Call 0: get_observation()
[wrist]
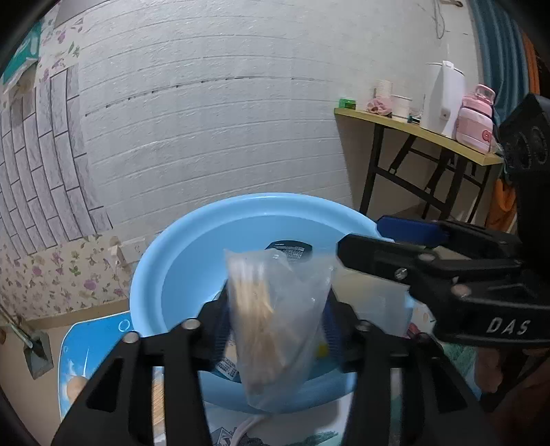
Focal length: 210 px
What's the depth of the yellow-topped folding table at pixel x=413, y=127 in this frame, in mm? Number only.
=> 447
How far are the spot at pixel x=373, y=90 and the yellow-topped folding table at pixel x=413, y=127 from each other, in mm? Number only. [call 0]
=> 439
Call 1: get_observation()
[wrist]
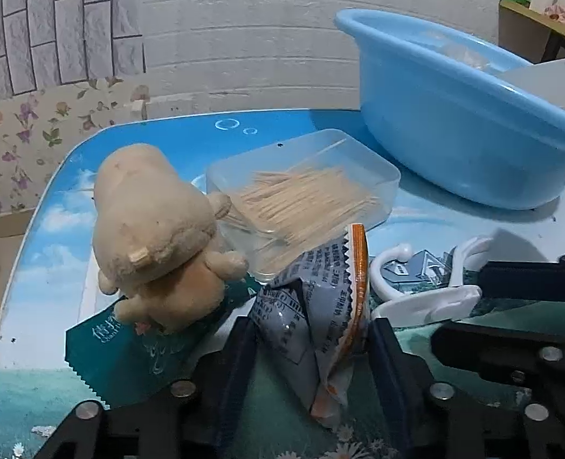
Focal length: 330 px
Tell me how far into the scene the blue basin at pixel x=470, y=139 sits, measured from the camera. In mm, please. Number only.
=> 159
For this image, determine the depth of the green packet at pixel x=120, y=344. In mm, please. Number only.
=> 111
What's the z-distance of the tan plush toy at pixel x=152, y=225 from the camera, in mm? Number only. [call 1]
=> 79
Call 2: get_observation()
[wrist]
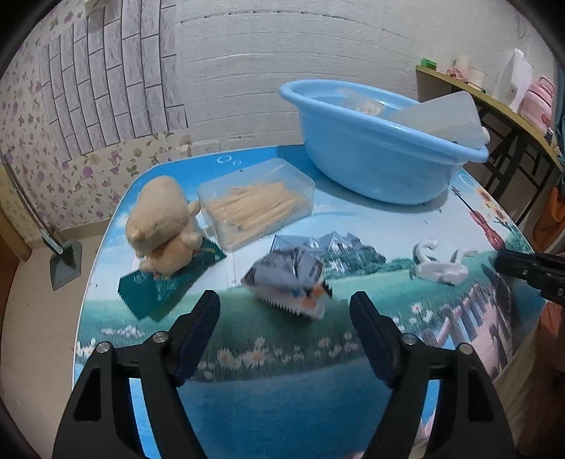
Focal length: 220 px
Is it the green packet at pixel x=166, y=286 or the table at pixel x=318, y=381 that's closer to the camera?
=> table
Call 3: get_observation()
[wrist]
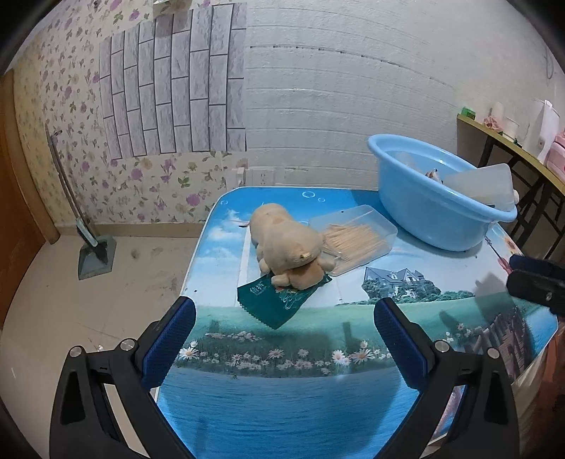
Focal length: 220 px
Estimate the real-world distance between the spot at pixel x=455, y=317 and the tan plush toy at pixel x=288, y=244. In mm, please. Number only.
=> 191
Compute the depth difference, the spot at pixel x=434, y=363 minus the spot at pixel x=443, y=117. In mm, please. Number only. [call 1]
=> -40
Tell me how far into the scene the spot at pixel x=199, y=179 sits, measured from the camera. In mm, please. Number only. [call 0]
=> 645
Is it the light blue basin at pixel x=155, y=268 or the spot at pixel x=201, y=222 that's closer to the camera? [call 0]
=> light blue basin at pixel x=155, y=268
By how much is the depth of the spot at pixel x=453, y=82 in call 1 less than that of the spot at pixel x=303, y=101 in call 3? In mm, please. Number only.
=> 507
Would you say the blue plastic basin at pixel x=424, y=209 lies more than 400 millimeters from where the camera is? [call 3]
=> no
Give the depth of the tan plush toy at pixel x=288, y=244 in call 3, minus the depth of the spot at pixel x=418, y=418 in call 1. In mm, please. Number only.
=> 79
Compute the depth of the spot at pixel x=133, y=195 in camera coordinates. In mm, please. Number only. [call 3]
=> 861
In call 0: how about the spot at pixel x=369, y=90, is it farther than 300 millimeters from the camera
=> yes
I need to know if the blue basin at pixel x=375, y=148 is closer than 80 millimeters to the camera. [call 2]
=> no
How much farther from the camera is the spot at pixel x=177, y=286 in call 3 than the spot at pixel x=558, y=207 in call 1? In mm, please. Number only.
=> 606
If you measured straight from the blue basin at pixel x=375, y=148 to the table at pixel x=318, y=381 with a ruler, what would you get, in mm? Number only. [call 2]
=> 169
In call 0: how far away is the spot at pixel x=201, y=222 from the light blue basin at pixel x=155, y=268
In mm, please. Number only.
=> 85
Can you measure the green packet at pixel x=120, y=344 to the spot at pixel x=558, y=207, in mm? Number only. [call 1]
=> 330
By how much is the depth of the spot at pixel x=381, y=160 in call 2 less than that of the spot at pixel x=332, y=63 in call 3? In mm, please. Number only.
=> 384
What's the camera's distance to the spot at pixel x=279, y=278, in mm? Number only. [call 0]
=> 106
